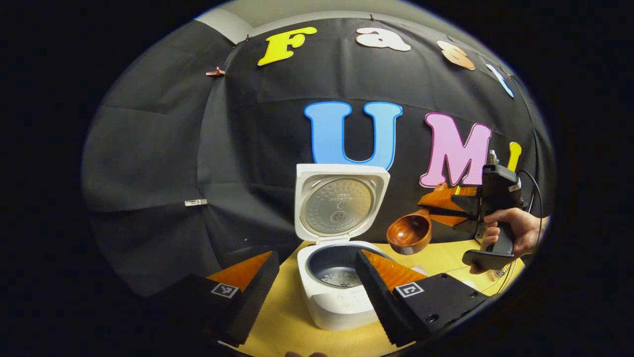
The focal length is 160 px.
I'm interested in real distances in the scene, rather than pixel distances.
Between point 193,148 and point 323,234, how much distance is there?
0.632m

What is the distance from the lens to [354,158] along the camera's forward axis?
0.521 m

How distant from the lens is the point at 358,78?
1.416 ft

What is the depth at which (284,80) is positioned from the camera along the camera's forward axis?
49.9 centimetres

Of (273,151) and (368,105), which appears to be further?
(273,151)

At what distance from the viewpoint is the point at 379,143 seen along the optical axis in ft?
1.570

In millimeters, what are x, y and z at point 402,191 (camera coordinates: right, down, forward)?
(312, 36, 511)

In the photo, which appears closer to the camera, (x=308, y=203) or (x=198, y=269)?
(x=308, y=203)

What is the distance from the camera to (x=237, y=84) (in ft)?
1.783

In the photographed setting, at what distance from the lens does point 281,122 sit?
0.548 m

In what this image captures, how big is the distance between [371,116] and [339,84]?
0.177m

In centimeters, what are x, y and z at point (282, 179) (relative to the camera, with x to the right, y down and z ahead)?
(-13.2, -1.2, 62.1)

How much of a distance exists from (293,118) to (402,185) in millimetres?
478

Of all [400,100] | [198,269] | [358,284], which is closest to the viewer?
[358,284]

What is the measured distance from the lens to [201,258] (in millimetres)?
493

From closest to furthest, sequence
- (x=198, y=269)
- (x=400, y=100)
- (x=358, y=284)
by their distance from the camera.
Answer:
(x=358, y=284) < (x=400, y=100) < (x=198, y=269)

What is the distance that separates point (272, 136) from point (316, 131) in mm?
178

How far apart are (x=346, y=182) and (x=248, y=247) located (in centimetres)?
64.0

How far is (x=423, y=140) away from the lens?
1.412 feet

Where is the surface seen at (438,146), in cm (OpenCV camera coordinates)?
(42.1, -14.0, 41.2)

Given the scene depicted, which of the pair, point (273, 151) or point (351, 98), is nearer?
point (351, 98)

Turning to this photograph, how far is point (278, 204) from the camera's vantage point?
671 mm

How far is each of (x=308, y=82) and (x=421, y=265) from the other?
35.99 inches
